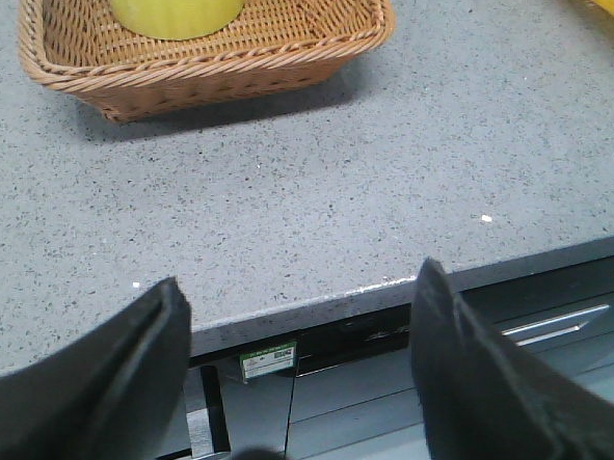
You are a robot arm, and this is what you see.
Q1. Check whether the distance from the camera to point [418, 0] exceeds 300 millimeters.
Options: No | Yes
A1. Yes

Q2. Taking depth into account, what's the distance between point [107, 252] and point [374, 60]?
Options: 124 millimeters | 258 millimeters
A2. 258 millimeters

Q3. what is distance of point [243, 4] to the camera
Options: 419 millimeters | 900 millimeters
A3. 419 millimeters

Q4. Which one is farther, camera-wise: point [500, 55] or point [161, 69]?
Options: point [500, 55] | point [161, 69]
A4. point [500, 55]

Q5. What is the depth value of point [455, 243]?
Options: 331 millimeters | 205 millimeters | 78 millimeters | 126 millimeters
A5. 331 millimeters

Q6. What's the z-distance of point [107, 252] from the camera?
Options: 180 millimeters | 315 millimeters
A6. 315 millimeters

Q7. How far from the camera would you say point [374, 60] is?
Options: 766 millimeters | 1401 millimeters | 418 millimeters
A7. 418 millimeters

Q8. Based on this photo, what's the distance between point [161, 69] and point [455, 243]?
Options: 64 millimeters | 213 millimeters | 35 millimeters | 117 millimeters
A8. 213 millimeters

